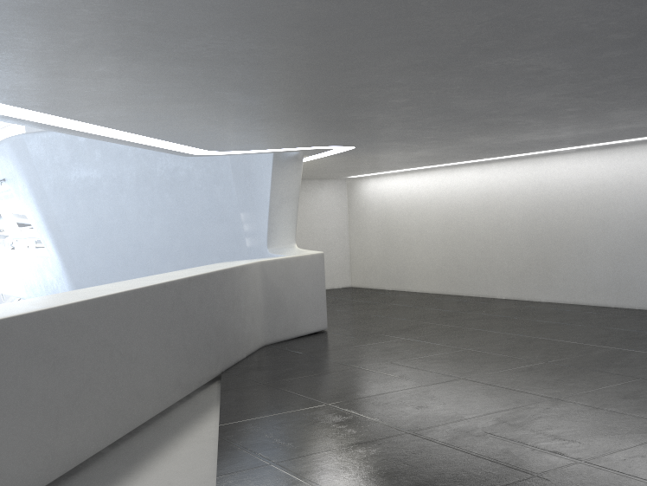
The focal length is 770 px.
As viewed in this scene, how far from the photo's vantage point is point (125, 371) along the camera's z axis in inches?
359

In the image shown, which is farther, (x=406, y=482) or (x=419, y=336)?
(x=419, y=336)

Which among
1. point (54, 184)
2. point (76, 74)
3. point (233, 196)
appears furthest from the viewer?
point (54, 184)

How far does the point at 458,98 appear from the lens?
10190 mm

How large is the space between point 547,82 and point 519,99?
1154 mm

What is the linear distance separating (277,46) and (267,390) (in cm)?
602

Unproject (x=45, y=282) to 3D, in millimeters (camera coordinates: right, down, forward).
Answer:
(-9978, 1427, 27342)

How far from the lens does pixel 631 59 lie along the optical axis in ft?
26.9

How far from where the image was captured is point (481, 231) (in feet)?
72.3

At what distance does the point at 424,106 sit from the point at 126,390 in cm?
549

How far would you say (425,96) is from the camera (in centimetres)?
980

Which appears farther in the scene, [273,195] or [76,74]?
[273,195]

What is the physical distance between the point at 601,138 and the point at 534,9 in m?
11.2

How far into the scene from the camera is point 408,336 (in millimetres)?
15457

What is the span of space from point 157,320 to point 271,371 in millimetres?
2932

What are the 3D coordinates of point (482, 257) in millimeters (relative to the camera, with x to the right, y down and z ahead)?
(4541, 419, 22065)

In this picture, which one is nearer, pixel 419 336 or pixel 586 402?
pixel 586 402

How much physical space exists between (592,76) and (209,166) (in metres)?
13.6

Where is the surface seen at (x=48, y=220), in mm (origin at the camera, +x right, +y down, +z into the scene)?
(-9035, -738, 24967)

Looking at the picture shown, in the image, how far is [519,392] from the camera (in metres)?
10.2

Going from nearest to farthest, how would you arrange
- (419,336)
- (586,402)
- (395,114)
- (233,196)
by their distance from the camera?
(586,402) < (395,114) < (419,336) < (233,196)

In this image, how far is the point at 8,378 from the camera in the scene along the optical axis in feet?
22.3

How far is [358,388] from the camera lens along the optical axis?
10913 mm
